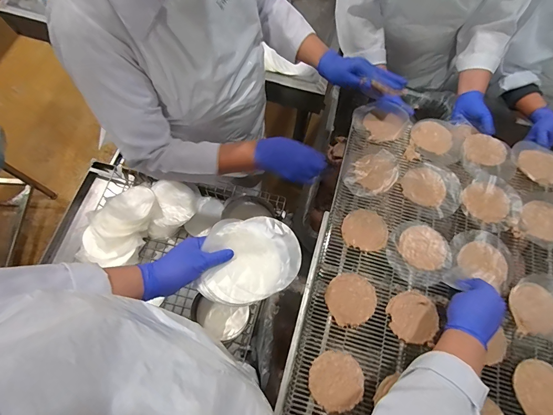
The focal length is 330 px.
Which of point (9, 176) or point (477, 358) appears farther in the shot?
point (9, 176)

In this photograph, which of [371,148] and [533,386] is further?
[371,148]

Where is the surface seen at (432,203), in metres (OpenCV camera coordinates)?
(0.323, -0.009, 0.685)

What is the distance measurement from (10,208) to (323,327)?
189.6 centimetres

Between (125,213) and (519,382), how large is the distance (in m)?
0.935

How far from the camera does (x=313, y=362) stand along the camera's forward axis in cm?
54.8

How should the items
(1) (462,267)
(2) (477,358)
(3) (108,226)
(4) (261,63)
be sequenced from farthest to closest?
(3) (108,226) → (4) (261,63) → (1) (462,267) → (2) (477,358)

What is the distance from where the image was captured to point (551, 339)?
0.579 m

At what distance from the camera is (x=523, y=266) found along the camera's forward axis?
0.634 m

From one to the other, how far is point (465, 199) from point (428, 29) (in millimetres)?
491

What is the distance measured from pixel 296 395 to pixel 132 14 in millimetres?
646

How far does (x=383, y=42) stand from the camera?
34.76 inches

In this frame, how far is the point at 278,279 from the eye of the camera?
1.693 ft

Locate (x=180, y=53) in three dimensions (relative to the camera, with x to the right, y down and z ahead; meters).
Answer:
(-0.165, -0.263, 0.568)

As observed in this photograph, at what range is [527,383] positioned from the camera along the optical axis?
1.799ft

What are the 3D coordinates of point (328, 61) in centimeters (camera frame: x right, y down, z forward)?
(11.5, -32.4, 73.4)

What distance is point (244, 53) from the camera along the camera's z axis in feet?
2.272

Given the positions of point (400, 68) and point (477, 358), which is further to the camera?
point (400, 68)

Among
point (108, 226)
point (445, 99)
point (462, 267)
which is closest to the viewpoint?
point (462, 267)

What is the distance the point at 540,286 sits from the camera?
0.614m

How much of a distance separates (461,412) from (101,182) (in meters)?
1.023

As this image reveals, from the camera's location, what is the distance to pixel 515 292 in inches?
24.05

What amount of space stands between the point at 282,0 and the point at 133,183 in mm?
656
